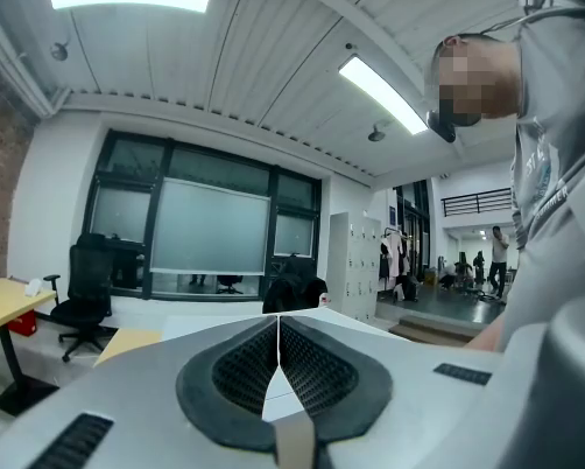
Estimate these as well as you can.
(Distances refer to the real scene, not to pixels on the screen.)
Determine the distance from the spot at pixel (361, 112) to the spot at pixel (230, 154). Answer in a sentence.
The direct distance between the spot at pixel (361, 112) and the spot at pixel (230, 154) works out to 1.97 m.
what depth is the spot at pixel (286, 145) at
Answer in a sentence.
The z-distance from the camera to the spot at pixel (286, 145) is 2.54 m.
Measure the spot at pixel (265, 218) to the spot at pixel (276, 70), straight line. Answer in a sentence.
Taking depth into account, the spot at pixel (265, 218) and the spot at pixel (276, 70) are 2.00 m apart.
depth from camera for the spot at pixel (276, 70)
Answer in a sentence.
From the lens, the spot at pixel (276, 70) is about 1.36 m away.
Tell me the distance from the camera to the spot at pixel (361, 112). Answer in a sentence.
From where the picture was taken, the spot at pixel (361, 112) is about 1.88 m away.
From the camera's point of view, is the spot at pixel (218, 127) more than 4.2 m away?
no
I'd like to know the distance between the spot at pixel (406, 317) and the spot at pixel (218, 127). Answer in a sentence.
The distance from the spot at pixel (406, 317) to the spot at pixel (218, 127) is 4.21 m.
